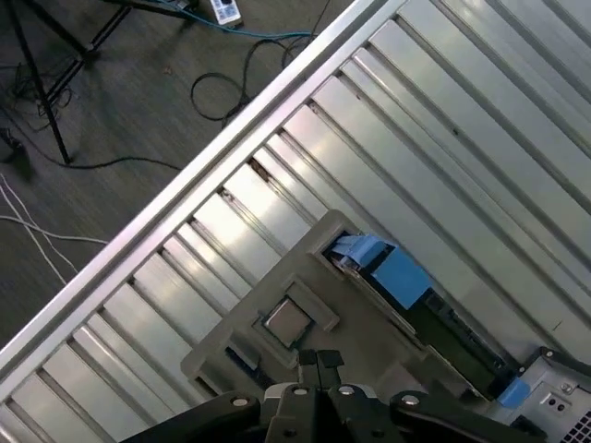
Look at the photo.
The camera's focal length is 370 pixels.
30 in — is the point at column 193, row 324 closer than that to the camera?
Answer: Yes.
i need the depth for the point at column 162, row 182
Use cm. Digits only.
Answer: 119.5
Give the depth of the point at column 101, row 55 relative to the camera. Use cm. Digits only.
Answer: 119.2
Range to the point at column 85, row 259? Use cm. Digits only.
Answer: 118.5
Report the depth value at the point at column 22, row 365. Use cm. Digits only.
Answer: 34.0
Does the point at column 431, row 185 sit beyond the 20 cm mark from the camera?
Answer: Yes.
